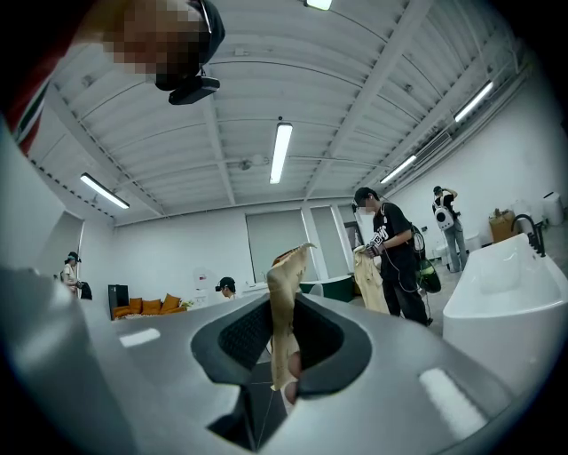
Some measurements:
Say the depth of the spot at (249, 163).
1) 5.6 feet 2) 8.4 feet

1

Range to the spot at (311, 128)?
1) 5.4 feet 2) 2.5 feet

1

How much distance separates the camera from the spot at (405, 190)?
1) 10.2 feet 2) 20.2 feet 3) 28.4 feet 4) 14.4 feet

1

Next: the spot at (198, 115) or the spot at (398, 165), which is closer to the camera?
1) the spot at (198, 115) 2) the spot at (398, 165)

1

